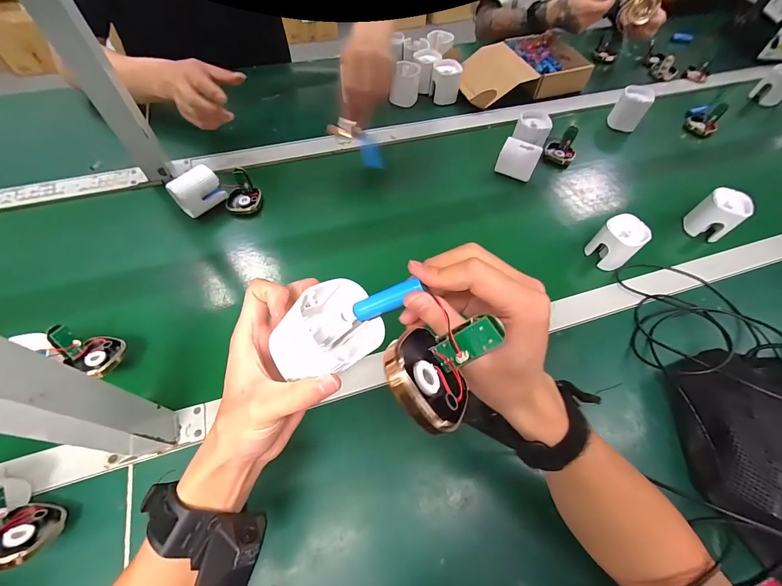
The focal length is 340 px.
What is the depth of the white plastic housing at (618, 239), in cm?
51.2
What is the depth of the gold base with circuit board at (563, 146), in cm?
65.8
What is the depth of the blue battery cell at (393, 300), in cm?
22.3
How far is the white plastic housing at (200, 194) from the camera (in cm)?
53.0
